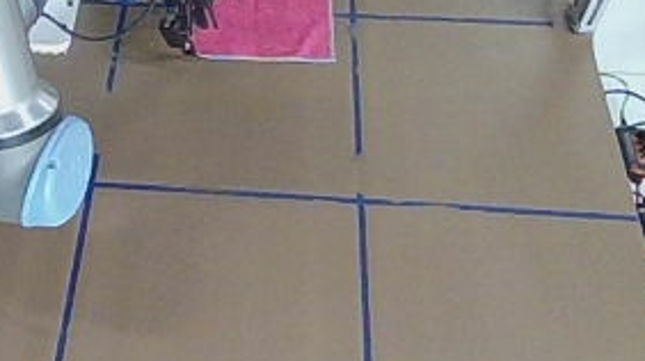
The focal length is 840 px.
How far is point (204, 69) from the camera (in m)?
1.388
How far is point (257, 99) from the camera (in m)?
1.348
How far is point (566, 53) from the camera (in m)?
1.406
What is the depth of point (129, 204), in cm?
123.0
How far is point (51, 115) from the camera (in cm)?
83.2
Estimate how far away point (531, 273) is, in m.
1.164
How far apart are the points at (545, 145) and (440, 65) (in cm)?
21.8
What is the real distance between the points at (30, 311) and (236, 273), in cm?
28.5
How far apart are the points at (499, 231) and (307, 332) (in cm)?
33.0
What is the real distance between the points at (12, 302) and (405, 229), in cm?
56.5
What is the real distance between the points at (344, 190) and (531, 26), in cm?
50.3
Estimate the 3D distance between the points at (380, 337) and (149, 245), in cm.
34.2
